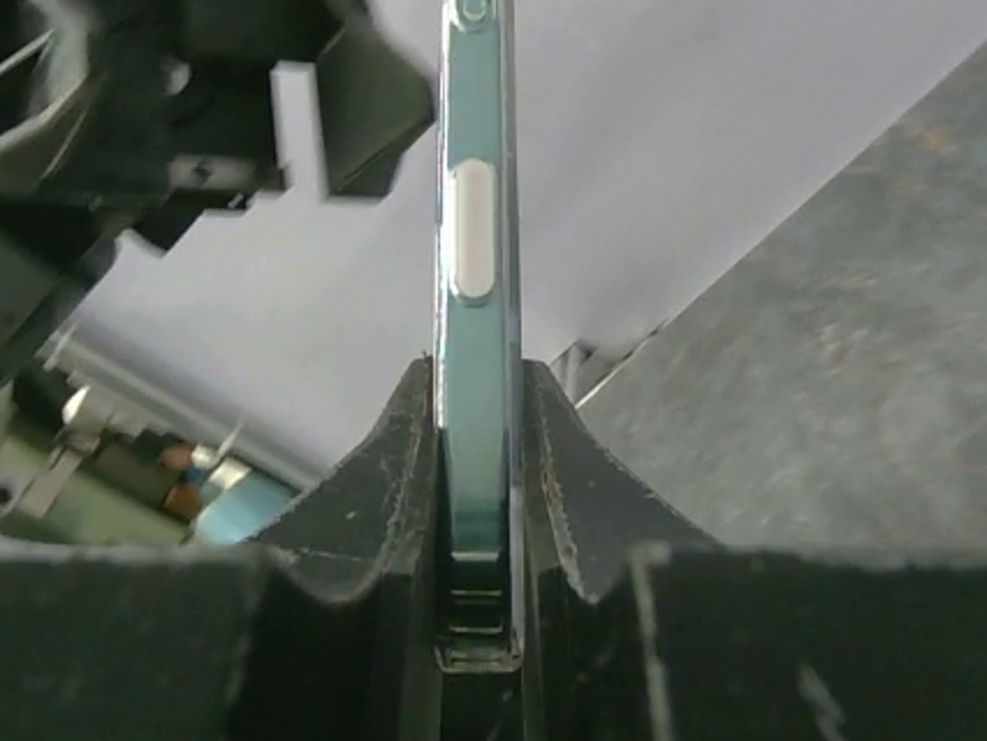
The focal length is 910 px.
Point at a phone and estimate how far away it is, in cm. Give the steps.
Location: (480, 350)
Edge pixels: (439, 201), (515, 201)
Size in the image = 515 - 439 = 76 px
Physical size: about 1.0 cm
Depth = focal length * physical size / size in the image = 910 * 1.0 / 76 = 12.0 cm
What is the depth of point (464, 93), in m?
0.124
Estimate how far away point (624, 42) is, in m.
0.620
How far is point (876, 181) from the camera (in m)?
0.523
